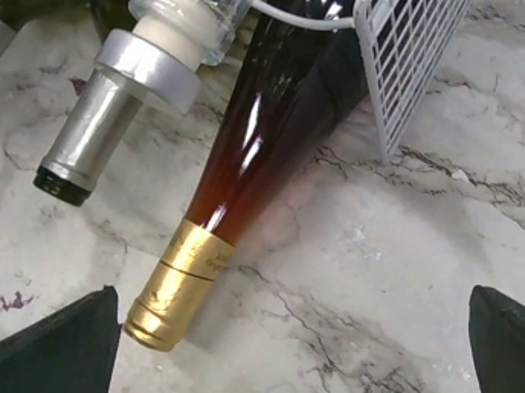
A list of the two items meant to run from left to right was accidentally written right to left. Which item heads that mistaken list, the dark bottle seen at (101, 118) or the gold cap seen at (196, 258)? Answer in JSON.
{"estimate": "the gold cap"}

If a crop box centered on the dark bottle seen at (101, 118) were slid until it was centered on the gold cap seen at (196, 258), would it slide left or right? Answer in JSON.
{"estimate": "right"}

